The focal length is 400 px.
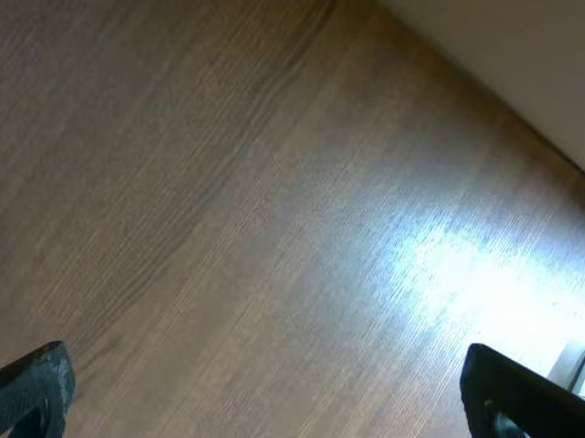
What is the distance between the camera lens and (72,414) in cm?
31.7

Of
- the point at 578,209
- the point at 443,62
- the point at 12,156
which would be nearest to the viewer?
the point at 12,156

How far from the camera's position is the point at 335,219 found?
1.180 ft

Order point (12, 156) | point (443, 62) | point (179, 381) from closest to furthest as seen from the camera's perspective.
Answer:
point (12, 156)
point (179, 381)
point (443, 62)

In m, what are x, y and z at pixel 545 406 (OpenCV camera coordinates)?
(0.044, 0.032, 0.070)

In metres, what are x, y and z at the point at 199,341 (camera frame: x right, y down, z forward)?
(-0.081, 0.106, 0.337)

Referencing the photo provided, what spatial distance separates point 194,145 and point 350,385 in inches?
10.19

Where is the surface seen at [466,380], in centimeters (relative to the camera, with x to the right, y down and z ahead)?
(4.1, 3.9, 9.7)

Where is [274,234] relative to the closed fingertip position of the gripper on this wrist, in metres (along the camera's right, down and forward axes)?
(-0.010, -0.021, 0.253)

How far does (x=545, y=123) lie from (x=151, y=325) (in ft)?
1.331

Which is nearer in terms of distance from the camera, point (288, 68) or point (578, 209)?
point (288, 68)

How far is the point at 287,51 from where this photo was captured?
1.127 ft

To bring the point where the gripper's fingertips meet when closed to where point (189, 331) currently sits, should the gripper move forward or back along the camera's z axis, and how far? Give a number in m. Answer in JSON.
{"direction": "forward", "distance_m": 0.240}

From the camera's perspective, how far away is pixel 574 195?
41.4 cm

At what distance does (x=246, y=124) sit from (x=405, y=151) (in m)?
0.148

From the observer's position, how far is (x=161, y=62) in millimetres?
321

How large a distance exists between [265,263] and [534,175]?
28.1cm

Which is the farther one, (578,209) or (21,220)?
(578,209)

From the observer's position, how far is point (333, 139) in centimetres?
35.6

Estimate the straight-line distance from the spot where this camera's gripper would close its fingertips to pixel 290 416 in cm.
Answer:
30.1

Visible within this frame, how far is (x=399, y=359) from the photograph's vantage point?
37.9cm

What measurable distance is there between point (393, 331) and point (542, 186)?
0.686 feet

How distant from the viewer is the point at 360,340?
370mm

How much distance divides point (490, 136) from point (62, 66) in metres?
0.387

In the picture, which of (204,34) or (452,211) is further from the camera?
(452,211)

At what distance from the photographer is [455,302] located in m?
0.390

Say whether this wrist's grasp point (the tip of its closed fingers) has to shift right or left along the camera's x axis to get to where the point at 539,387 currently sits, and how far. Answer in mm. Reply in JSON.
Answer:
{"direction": "right", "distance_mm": 50}
